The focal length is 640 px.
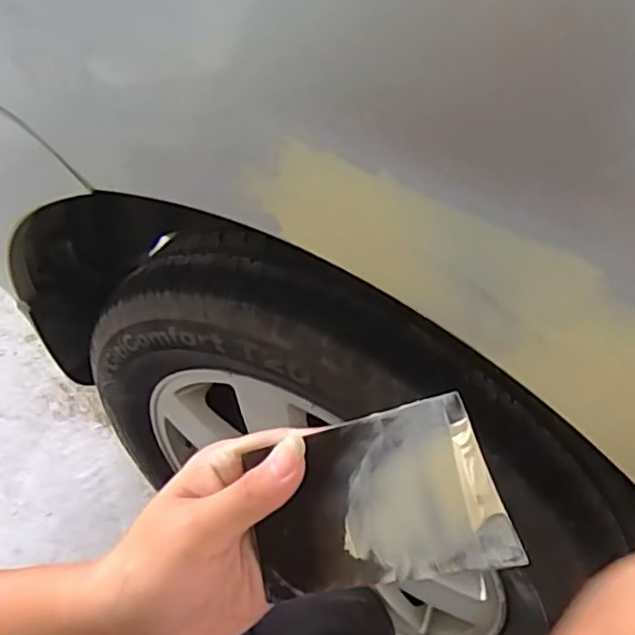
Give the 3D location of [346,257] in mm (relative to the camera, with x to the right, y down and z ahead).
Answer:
(14, -30, 323)

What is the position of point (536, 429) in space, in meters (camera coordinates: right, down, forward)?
(0.150, 0.077, 0.442)

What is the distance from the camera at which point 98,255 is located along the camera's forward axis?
722 mm

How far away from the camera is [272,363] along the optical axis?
47.9cm

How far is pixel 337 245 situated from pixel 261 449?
0.106 metres

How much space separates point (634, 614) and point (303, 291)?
28.7 cm

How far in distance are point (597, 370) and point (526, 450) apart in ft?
0.565

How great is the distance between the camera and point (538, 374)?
30.7cm

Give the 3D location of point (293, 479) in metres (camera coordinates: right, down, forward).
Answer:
(-0.011, 0.070, 0.280)

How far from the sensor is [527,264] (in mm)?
268

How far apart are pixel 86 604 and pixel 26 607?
0.157ft

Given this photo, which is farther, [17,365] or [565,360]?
[17,365]

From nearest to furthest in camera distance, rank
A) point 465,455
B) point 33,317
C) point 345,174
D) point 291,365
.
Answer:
point 465,455 < point 345,174 < point 291,365 < point 33,317

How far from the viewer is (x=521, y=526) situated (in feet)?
1.473

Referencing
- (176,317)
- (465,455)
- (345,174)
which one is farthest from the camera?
(176,317)

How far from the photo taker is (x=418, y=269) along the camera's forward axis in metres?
0.304

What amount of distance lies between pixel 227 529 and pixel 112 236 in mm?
504

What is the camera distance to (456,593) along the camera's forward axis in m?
0.588

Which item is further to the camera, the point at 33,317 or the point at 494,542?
the point at 33,317

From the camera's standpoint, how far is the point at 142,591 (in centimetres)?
28.0

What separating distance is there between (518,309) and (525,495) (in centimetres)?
19.9

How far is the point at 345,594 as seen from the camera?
0.625 meters

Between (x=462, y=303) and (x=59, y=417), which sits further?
(x=59, y=417)
